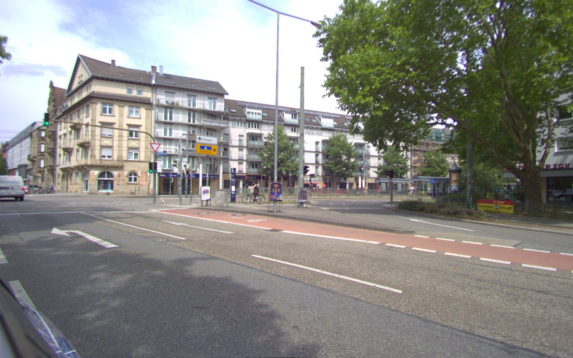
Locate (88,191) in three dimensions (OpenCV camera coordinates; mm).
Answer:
(-31649, 2208, 48569)

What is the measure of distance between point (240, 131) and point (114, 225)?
52.8 meters

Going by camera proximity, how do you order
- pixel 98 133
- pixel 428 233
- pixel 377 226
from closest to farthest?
1. pixel 428 233
2. pixel 377 226
3. pixel 98 133

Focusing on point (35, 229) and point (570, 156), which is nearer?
point (35, 229)

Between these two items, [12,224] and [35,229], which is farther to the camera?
[12,224]

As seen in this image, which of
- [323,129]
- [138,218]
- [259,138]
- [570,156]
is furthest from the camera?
[323,129]

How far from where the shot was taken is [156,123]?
5185 centimetres

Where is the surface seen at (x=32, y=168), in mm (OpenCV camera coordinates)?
(-66317, -2410, 79304)

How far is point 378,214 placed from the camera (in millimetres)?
17056

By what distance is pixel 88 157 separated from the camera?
48625mm

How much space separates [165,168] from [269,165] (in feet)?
61.2

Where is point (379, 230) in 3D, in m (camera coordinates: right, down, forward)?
(3.36, 1.76, 10.31)

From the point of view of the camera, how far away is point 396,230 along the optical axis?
988 cm

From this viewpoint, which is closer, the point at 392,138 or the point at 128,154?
the point at 392,138

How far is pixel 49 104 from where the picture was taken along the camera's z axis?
228 ft

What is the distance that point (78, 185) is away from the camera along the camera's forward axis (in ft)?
168

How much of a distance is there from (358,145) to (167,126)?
44700 millimetres

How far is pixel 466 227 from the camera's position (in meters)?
11.9

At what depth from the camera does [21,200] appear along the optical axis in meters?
23.7

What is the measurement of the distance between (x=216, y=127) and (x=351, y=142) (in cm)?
2949

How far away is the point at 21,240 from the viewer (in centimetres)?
789

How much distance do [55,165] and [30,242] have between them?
71.2m

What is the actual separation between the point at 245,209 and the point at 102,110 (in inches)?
1722
